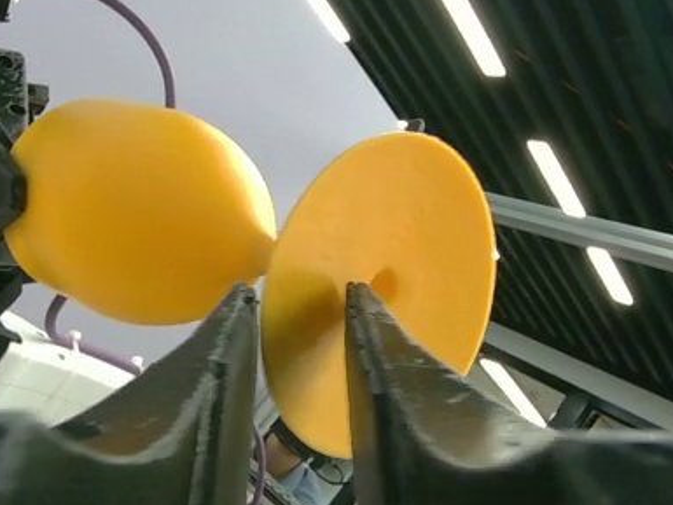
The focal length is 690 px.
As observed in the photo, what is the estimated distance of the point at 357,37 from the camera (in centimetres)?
343.9

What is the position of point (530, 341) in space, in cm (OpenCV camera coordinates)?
(134.8, 61.5, 489.6)

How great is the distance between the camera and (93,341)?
844mm

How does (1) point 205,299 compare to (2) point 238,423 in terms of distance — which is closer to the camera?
(2) point 238,423

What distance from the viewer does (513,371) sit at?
489.2 centimetres

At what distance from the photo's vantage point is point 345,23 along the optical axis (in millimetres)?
3411

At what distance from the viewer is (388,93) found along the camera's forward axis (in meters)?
3.664

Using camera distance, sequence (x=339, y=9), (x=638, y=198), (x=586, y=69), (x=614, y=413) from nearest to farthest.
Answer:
(x=586, y=69)
(x=638, y=198)
(x=339, y=9)
(x=614, y=413)

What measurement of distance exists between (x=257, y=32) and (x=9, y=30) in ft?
0.998

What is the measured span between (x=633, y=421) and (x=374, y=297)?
474.5cm

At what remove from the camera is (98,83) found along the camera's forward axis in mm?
772

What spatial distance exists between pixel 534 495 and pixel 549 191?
11.512 ft

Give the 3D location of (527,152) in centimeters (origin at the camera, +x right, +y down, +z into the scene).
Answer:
(88.6, -46.8, 321.6)

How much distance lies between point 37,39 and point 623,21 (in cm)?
200.1

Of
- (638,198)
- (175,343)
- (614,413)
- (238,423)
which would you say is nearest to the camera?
(238,423)

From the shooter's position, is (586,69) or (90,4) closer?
(90,4)

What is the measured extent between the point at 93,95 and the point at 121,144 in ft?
2.023

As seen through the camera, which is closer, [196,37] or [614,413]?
[196,37]

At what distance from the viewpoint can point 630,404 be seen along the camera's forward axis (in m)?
4.405

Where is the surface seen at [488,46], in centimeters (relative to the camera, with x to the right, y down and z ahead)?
(59.9, -81.6, 268.3)

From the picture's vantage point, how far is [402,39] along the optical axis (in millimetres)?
3150

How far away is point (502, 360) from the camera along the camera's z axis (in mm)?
4907

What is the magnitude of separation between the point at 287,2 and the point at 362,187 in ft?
2.650
